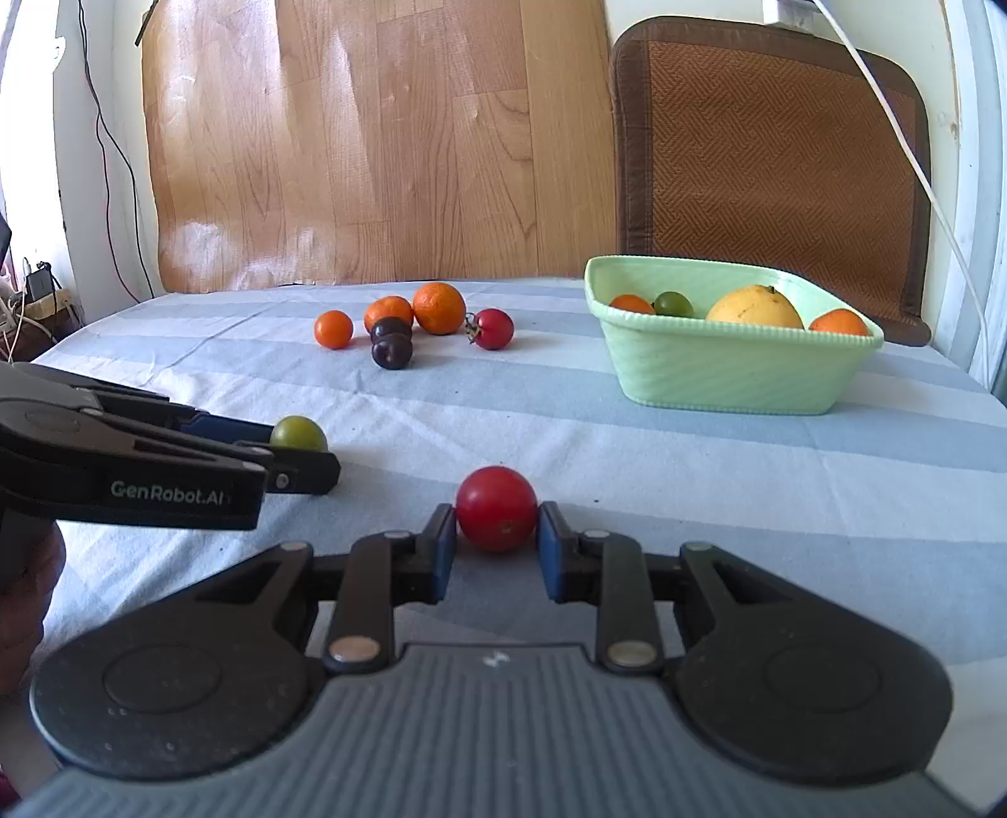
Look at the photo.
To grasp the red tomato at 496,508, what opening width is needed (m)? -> Close to 0.025 meters.
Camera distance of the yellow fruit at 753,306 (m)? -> Looks like 0.216 meters.
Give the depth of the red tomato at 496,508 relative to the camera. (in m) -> That's 0.136 meters.
